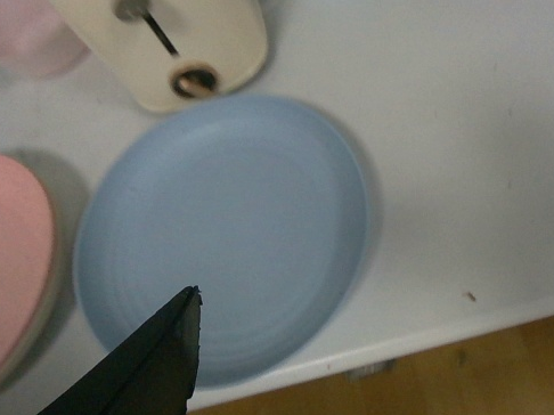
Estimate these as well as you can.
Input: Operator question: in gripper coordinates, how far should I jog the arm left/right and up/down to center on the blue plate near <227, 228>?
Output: left 8.6 centimetres, down 12.9 centimetres
